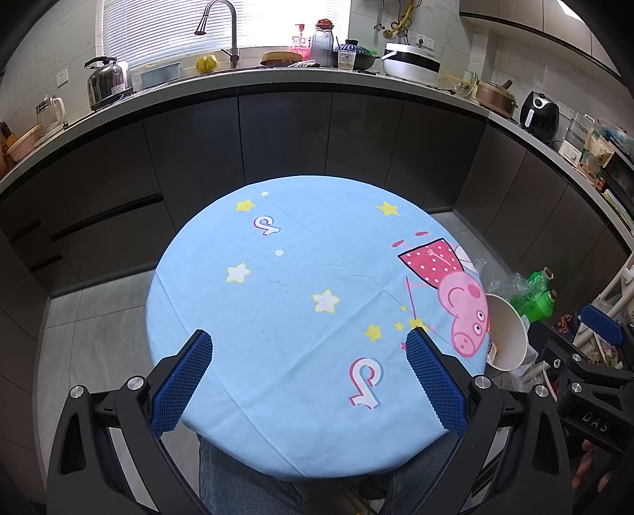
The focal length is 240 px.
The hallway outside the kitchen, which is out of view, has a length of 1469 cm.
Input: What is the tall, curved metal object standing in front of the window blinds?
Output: A kitchen faucet
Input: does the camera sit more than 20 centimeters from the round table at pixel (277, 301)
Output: yep
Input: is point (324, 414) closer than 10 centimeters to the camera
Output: nope
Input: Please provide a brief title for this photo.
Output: Robot Grippers in a Kitchen
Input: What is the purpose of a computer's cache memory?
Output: Cache memory stores frequently used data so that the processor can access it more quickly.
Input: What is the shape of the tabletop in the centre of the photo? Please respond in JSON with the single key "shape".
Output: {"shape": "round"}
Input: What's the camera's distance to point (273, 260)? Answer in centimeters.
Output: roughly 36.9 centimeters
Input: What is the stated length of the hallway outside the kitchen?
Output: 1469 cm
